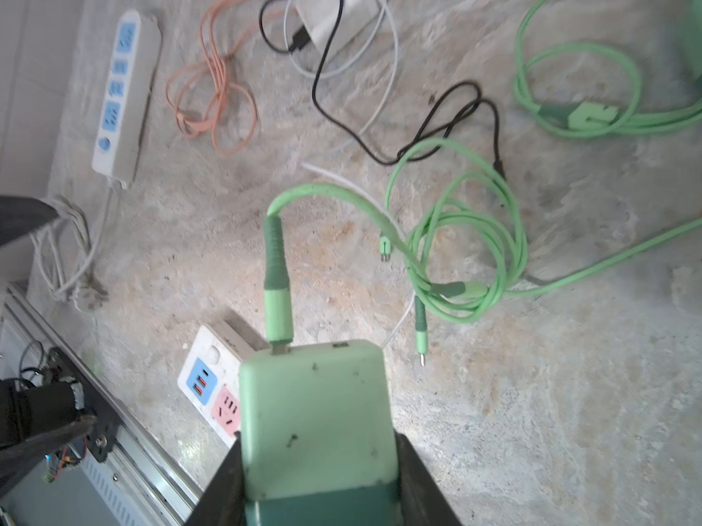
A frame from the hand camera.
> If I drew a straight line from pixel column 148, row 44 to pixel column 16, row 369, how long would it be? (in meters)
0.589 meters
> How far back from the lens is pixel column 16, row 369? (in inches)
19.1 inches
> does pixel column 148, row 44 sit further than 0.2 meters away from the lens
yes
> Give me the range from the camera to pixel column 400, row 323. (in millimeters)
245 millimeters
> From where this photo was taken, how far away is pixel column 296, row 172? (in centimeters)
29.2 centimeters
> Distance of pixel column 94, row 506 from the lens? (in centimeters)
37.5 centimeters
